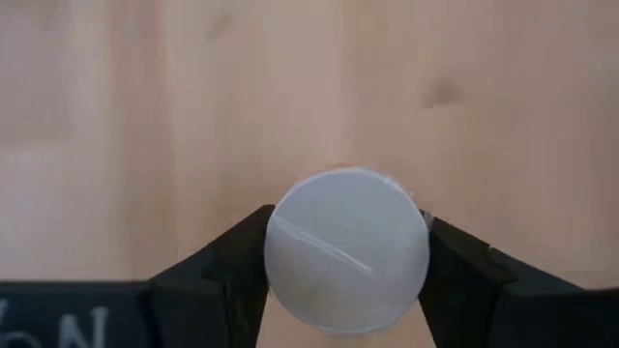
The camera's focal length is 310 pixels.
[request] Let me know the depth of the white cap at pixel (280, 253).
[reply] 8.1 cm
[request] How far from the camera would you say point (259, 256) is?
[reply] 8.9 cm
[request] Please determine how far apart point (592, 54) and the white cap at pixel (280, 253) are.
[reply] 21.7 cm
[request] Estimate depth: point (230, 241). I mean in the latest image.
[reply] 8.2 cm
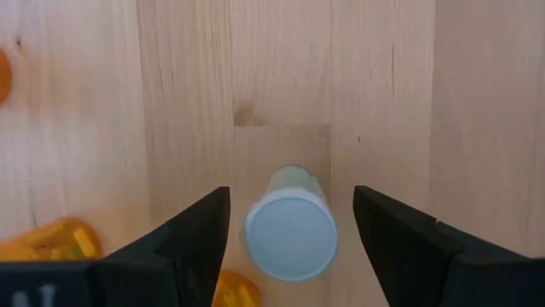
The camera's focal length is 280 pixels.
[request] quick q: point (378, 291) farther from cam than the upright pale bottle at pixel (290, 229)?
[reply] Yep
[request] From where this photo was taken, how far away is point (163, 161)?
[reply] 13.8 cm
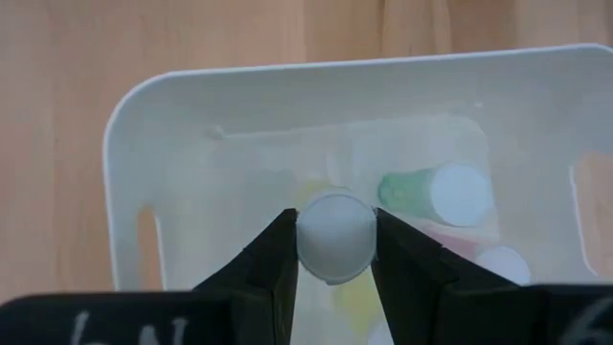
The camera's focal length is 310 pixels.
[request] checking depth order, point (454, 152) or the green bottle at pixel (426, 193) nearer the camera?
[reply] The green bottle at pixel (426, 193)
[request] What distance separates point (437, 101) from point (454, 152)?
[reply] 3.5 cm
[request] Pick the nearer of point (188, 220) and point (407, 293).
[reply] Point (407, 293)
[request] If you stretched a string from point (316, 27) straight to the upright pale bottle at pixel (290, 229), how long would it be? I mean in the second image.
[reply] 9.5 cm
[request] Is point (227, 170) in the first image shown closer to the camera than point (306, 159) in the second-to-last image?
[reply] Nope
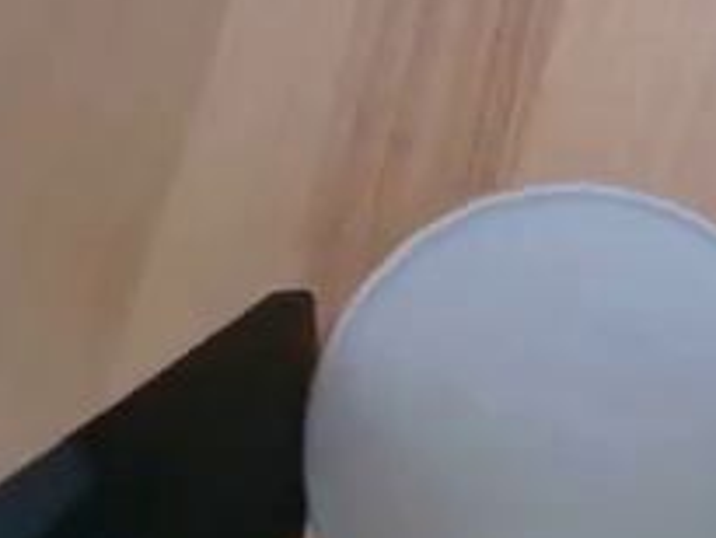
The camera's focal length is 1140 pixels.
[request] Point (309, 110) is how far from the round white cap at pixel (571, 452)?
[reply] 8.0 cm
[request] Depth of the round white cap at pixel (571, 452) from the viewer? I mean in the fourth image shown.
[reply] 9.2 cm
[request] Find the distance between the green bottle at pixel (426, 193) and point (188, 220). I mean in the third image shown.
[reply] 12.2 cm
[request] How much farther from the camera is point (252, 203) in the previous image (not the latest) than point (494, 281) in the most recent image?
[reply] 8.0 cm
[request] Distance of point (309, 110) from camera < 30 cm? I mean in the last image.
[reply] Yep
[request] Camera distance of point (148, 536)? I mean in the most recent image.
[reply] 6.7 cm
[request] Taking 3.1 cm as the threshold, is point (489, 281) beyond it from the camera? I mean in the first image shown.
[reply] Yep
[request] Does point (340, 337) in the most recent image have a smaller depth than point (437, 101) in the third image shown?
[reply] Yep
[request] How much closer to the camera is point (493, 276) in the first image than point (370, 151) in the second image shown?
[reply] 6.7 cm
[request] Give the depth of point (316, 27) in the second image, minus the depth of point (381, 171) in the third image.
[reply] -5.6 cm
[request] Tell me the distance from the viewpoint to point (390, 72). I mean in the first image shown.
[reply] 16.8 cm
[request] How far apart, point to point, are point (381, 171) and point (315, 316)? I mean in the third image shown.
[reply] 9.1 cm
